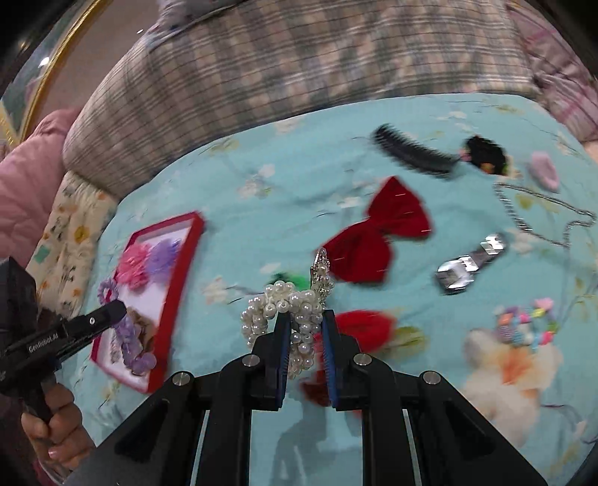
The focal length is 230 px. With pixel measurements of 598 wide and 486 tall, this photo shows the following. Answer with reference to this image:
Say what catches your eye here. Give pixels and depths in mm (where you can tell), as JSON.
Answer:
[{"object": "red bow", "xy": [378, 239], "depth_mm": 212}, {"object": "chain", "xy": [542, 213]}, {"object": "black comb", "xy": [411, 151], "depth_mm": 255}, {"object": "silver clip", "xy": [469, 264], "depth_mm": 163}, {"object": "pearl hairpiece", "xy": [304, 310], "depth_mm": 127}]

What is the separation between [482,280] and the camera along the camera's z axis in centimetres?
15.5

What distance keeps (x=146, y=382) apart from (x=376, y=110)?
1.863 feet

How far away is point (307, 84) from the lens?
362 mm

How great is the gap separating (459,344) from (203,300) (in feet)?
0.938

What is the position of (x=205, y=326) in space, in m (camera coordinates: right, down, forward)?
(-0.120, 0.086, 0.256)

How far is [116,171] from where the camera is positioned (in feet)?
1.563

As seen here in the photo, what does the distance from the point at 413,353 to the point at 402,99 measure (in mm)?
427

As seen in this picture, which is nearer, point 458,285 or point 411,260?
point 458,285

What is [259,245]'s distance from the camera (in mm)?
303

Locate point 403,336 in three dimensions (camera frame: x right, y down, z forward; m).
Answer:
(0.078, 0.063, 0.161)

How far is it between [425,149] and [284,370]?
0.997 feet

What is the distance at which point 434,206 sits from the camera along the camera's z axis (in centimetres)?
21.1

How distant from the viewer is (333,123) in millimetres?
355

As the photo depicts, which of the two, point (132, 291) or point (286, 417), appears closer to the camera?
point (286, 417)

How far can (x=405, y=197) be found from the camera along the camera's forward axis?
0.735 ft

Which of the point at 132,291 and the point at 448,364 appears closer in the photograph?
the point at 448,364

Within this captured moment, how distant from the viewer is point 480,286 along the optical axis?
0.504ft
